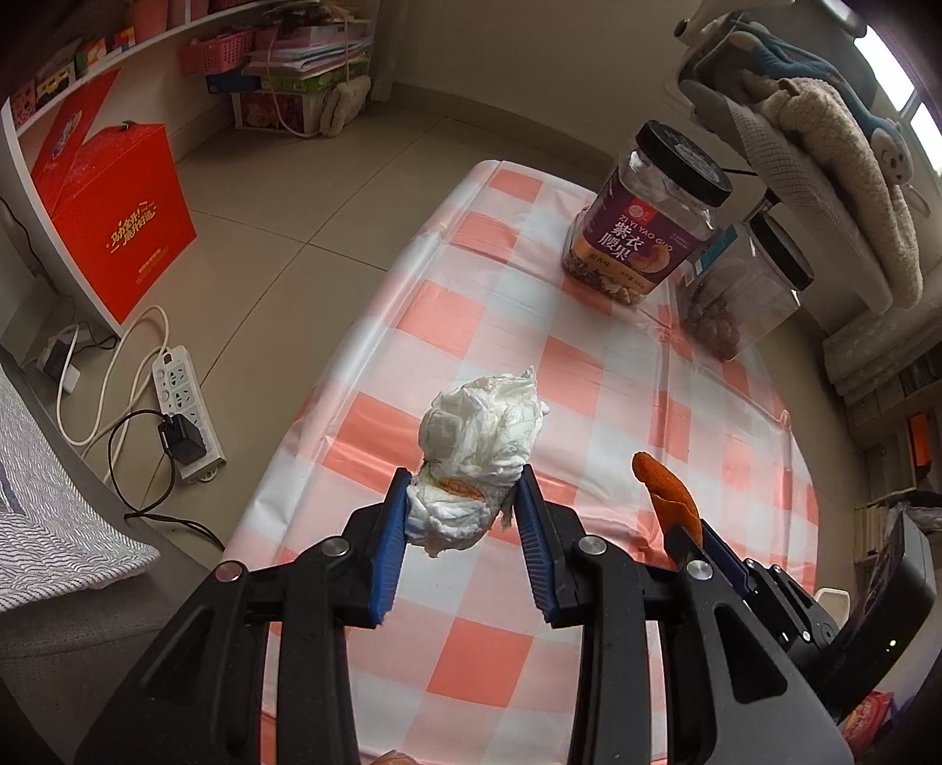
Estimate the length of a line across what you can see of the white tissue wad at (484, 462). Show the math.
Actual size: about 3.3 cm
Endpoints: (419, 439), (520, 475)
Apparent size = sqrt((520 - 419)^2 + (475 - 439)^2) = 107 px
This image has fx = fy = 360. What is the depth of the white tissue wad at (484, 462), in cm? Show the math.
Depth = focal length * actual size / apparent size = 360 * 3.3 / 107 = 11.1 cm
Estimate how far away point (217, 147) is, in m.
0.699
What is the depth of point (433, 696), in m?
0.163
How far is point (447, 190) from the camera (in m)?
0.766
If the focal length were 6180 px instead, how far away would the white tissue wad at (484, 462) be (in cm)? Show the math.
Depth = focal length * actual size / apparent size = 6180 * 3.3 / 107 = 190.6 cm
